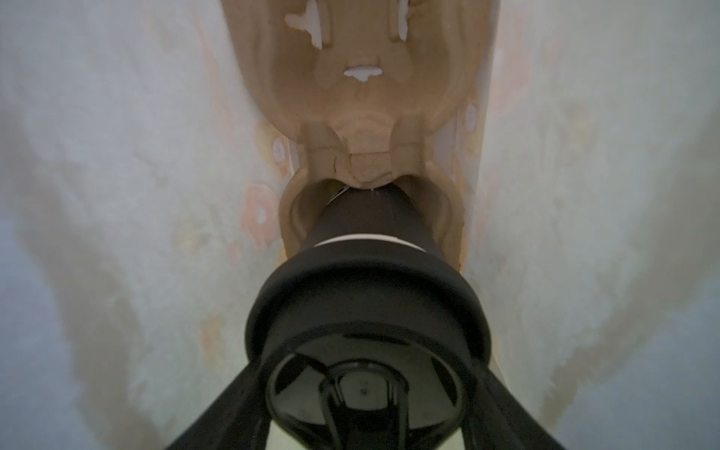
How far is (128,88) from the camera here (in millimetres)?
158

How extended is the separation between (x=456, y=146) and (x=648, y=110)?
11.4 cm

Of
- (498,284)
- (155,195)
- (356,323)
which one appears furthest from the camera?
(498,284)

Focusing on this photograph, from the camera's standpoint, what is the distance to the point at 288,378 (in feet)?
0.23

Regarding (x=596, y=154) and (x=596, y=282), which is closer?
(x=596, y=154)

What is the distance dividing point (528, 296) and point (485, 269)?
0.157 ft

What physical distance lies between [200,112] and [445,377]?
0.19 meters

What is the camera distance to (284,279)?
74 mm

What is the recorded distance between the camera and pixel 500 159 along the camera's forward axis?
16.8cm

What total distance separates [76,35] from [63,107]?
0.05 metres

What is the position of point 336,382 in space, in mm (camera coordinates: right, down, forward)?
(-8, 44, 71)

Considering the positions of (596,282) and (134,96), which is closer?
(134,96)

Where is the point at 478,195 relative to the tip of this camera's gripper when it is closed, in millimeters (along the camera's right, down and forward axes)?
(82, -64, 85)

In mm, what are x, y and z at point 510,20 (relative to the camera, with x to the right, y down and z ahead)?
(79, -99, 136)

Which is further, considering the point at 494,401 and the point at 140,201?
the point at 140,201

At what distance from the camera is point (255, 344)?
3.24 inches

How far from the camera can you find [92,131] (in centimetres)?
17.1

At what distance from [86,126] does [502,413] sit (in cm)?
26.6

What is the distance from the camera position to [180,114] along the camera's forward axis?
6.43 inches

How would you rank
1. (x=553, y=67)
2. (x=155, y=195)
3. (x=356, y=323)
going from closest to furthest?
(x=356, y=323), (x=553, y=67), (x=155, y=195)

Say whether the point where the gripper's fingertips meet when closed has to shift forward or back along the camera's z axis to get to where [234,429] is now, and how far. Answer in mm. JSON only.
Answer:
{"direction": "back", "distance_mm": 30}

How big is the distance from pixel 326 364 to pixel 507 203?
0.17 m

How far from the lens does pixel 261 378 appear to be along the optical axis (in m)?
0.07

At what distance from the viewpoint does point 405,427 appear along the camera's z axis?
7.9 centimetres

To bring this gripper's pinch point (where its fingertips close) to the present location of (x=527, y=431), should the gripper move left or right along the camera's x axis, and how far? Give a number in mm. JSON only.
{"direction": "right", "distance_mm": 39}

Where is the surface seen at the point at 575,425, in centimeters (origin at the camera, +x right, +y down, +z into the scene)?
(22.1, 20.6, 26.4)

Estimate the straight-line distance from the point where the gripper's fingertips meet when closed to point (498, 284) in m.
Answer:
0.16
